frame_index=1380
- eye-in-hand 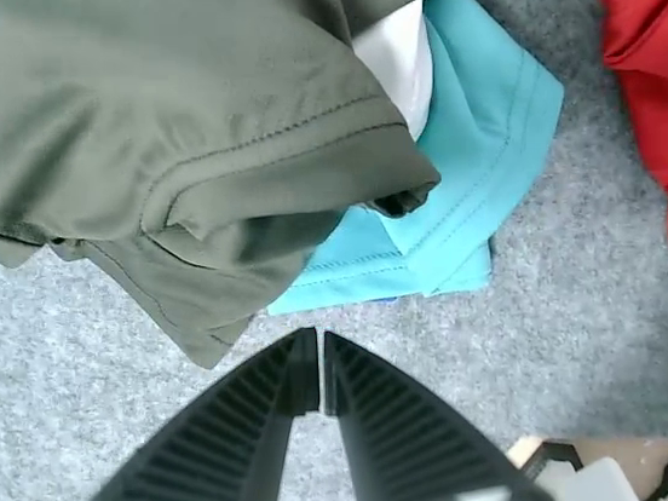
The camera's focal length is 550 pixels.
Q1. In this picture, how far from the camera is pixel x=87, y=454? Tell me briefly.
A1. Close to 28.4cm.

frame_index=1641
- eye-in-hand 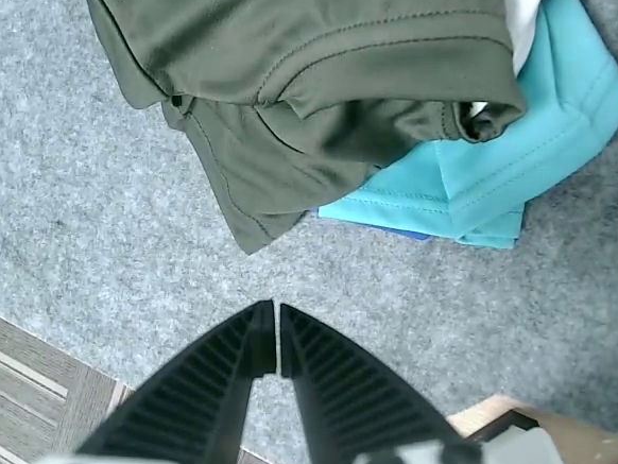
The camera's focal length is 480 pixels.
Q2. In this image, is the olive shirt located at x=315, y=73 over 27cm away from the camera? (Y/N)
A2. N

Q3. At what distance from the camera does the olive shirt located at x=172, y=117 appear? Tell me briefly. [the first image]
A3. Estimated at 14.2cm.

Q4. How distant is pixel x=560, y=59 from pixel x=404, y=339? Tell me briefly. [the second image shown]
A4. Straight line: 14.4cm.

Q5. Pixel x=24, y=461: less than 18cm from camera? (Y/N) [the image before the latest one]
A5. N

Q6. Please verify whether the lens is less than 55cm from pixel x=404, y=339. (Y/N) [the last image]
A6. Y

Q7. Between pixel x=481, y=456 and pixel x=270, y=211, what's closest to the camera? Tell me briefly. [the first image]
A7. Pixel x=481, y=456, by the look of it.

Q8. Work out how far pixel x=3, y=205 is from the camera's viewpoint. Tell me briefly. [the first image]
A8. Depth: 18.3cm.

